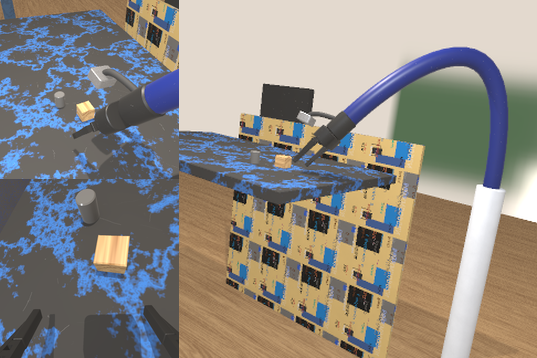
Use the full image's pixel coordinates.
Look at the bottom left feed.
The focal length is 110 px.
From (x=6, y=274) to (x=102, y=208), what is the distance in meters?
0.192

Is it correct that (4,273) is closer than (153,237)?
No

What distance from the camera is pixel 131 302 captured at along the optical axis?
123mm

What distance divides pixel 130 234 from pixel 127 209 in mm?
43

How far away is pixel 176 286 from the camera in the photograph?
0.118 metres

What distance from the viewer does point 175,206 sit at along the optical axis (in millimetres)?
144

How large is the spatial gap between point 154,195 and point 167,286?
0.437ft

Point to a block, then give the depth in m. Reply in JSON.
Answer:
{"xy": [112, 253], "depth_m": 0.110}

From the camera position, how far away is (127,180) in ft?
0.575

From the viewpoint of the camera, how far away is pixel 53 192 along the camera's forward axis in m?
0.209

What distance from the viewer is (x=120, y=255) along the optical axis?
0.107 metres

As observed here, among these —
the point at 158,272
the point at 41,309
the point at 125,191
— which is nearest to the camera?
the point at 158,272

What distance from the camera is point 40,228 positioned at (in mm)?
190

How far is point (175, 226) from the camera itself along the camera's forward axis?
13.6cm

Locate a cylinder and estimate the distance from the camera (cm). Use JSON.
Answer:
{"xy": [88, 205], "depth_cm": 13.5}

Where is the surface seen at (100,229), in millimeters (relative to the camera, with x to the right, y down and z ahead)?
(17, -59, 161)

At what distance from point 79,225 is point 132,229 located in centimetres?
8.3

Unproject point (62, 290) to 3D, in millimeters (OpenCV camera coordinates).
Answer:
(-38, 30, 147)

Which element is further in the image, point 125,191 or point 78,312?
point 125,191
